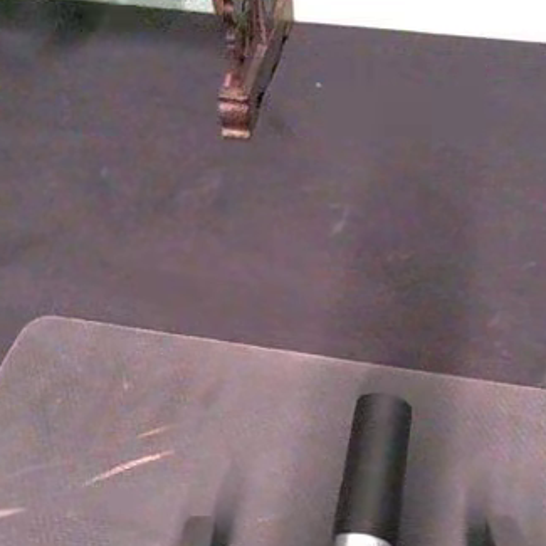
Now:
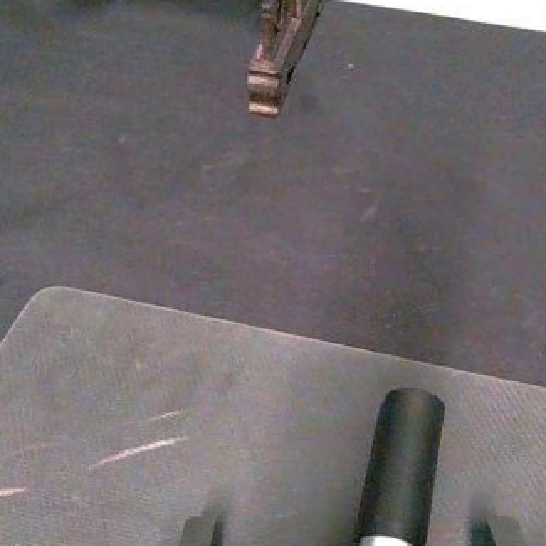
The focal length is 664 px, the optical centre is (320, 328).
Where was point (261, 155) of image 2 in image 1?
[235, 178]
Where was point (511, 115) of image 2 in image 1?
[473, 123]
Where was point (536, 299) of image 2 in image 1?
[501, 300]
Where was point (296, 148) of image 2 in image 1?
[268, 169]
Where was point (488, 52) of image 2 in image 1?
[449, 64]
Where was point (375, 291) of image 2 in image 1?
[347, 302]
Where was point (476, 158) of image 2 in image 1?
[440, 168]
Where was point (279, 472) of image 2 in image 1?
[260, 480]
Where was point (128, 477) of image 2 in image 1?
[119, 492]
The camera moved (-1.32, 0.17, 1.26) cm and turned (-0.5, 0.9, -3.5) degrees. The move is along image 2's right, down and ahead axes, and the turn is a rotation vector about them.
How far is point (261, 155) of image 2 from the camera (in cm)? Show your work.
In image 1: (235, 178)
Lens distortion: small
Corrected for the turn = (235, 178) rotated by (0.5, -0.9, 3.5) degrees = (234, 166)
Parallax in x = 234 - 261 = -27 px
Pixels from centre = 234 - 320 = -86 px
Depth = (focal length * move right - pixels from centre * move ahead) / parallax = (664 * (-1.32) - (-86) * 1.26) / (-27) = (-876.48 - (-108.36)) / (-27) = -768.12 / (-27) = 28.4 cm
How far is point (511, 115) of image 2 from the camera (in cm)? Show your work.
In image 1: (473, 123)
Lens distortion: small
Corrected for the turn = (473, 123) rotated by (0.5, -0.9, 3.5) degrees = (475, 127)
Parallax in x = 475 - 511 = -36 px
Pixels from centre = 475 - 320 = 155 px
Depth = (focal length * move right - pixels from centre * move ahead) / parallax = (664 * (-1.32) - 155 * 1.26) / (-36) = (-876.48 - 195.3) / (-36) = -1071.78 / (-36) = 29.8 cm
